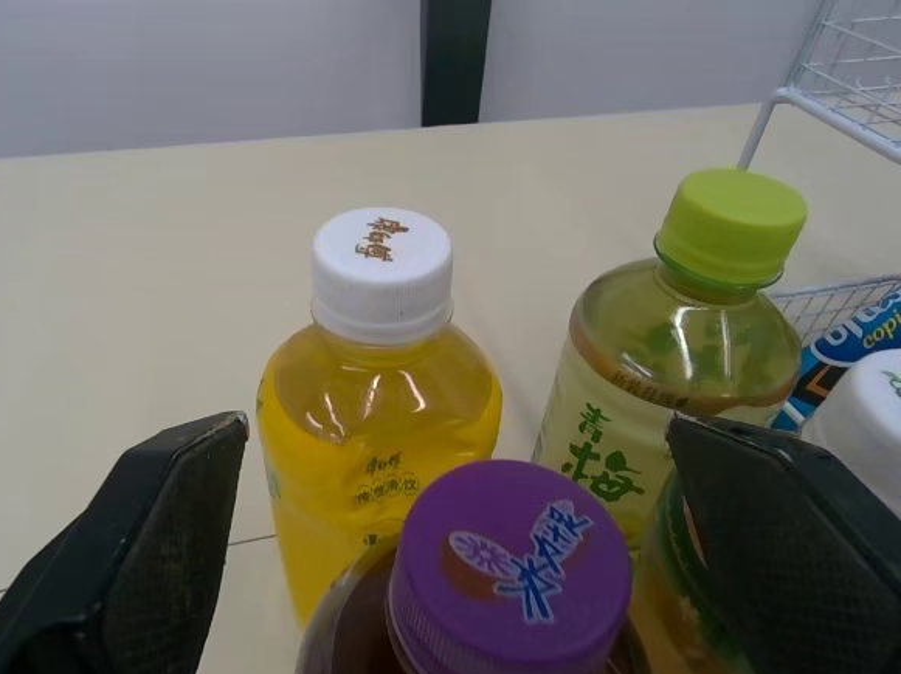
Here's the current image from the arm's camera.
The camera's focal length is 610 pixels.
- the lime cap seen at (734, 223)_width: 2.8 cm
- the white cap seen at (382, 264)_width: 2.8 cm
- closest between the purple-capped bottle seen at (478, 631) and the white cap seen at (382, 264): the purple-capped bottle
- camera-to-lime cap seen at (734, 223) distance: 13.5 cm
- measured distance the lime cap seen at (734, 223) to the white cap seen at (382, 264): 8.0 cm
